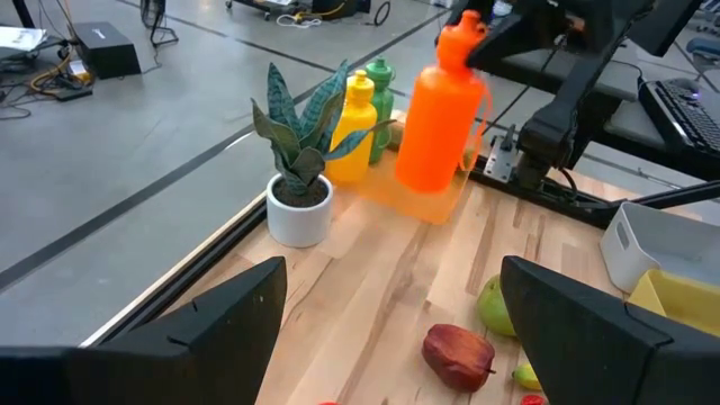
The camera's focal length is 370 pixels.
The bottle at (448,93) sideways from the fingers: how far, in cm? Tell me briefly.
7 cm to the right, more or less.
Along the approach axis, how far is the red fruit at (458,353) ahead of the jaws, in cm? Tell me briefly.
Something like 21 cm.
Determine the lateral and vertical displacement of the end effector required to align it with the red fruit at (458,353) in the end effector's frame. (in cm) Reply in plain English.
9 cm to the right and 22 cm down in the gripper's own frame.
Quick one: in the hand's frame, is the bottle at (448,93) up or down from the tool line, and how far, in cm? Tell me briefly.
Around 4 cm up, I think.
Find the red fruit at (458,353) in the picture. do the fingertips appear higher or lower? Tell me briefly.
The fingertips are higher in the picture.
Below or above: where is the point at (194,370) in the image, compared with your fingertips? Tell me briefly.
In the image, the point at (194,370) is below the fingertips.
